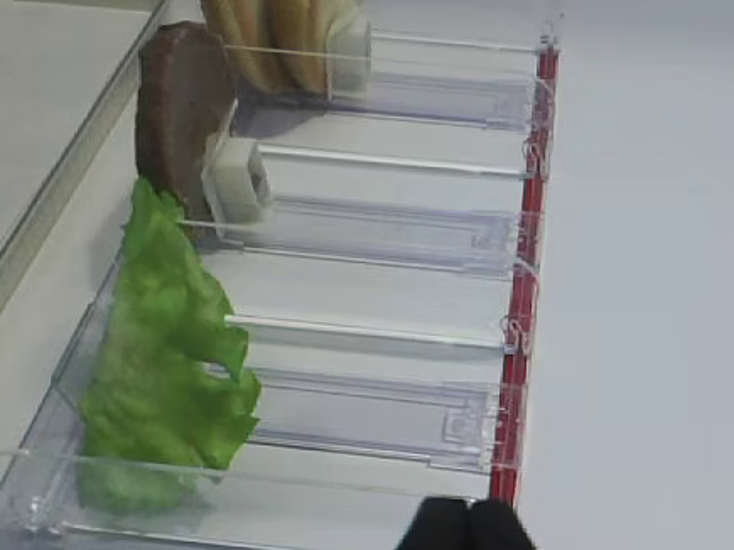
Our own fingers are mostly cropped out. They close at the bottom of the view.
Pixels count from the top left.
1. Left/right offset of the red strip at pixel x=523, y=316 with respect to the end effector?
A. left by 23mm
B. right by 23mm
B. right by 23mm
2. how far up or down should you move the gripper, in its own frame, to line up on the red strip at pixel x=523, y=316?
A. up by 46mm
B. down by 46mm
B. down by 46mm
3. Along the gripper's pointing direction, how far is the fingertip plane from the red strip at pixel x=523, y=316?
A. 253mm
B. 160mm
A. 253mm
